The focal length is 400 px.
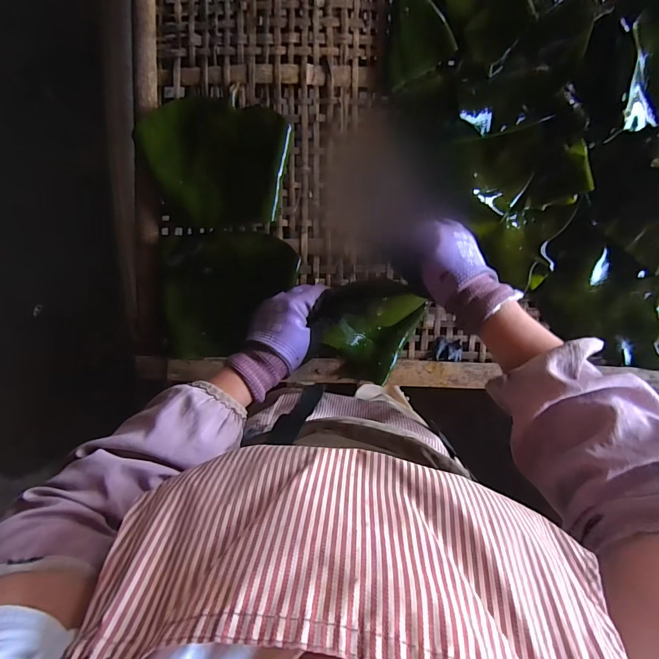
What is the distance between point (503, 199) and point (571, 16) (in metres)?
0.239

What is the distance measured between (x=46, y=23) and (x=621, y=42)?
6.464 ft

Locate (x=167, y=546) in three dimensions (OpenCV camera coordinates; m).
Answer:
(-0.083, 0.110, 0.204)

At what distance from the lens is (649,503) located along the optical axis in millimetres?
263

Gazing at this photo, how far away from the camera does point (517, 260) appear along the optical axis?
1.769 ft

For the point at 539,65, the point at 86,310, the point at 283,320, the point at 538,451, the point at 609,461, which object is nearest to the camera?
the point at 609,461

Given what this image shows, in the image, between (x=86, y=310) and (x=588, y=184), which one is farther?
(x=86, y=310)

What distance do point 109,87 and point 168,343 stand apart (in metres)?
0.402

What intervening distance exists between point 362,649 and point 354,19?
672mm

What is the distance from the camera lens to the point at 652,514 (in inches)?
10.27

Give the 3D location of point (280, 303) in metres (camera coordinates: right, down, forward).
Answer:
(-0.049, -0.027, 0.406)

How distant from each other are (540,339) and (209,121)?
0.504 meters

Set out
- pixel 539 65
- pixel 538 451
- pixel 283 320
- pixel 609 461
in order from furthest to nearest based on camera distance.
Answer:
pixel 539 65 > pixel 283 320 > pixel 538 451 > pixel 609 461

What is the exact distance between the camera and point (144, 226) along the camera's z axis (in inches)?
23.03

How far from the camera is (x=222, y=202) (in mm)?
566

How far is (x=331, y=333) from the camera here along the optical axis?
55.5 cm

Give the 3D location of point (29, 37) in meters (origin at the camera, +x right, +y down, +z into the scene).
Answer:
(-1.123, -1.094, 1.501)

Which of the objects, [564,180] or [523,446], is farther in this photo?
[564,180]

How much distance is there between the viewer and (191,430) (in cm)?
33.8

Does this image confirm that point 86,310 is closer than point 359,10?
No

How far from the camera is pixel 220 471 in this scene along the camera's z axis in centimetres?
25.1

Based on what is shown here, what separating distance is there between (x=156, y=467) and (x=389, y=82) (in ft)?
1.819

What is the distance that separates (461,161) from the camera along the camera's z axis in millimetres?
537
